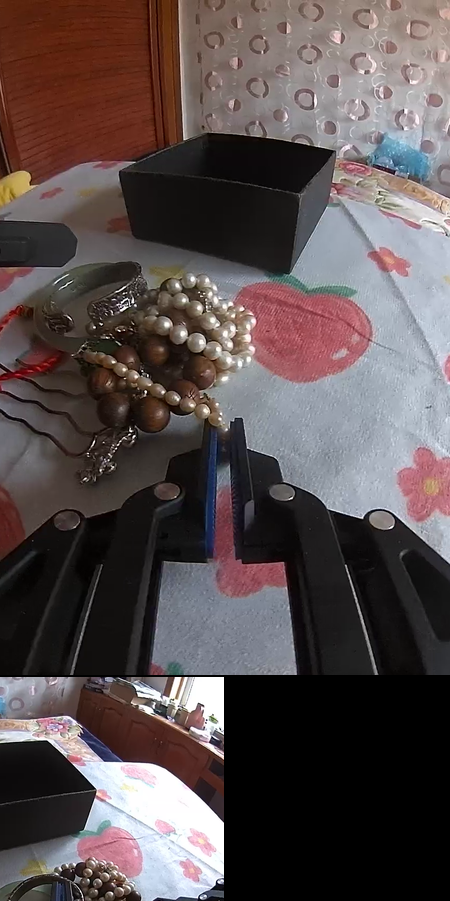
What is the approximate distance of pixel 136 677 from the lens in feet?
6.56

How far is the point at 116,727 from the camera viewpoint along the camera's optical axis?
73.10 inches

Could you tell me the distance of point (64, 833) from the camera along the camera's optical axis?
0.22 metres

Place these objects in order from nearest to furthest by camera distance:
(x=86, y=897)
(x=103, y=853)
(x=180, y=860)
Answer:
(x=86, y=897) → (x=103, y=853) → (x=180, y=860)

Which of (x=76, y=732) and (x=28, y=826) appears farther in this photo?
(x=76, y=732)

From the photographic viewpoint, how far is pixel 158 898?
7.11 inches

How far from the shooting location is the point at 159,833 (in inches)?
11.34

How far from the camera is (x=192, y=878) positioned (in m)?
0.24

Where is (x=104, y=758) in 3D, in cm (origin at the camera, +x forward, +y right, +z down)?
(117.0, -3.7, -16.7)

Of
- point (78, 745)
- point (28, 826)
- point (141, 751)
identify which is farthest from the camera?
point (141, 751)

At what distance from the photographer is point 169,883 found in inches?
8.67

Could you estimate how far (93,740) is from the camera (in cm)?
133.1

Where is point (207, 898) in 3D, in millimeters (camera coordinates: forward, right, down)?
(166, 91, 91)

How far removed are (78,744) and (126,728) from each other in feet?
2.25

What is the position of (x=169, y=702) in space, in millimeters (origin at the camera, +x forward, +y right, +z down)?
(1807, 544, -782)

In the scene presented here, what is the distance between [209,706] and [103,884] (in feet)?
6.62

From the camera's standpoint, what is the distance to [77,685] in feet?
6.92

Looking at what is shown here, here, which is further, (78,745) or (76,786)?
(78,745)

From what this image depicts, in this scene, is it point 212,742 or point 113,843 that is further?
point 212,742

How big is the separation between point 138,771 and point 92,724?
1787 mm

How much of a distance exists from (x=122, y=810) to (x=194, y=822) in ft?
0.46

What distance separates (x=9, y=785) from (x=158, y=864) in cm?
21.3

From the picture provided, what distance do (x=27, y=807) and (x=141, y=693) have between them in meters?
1.73
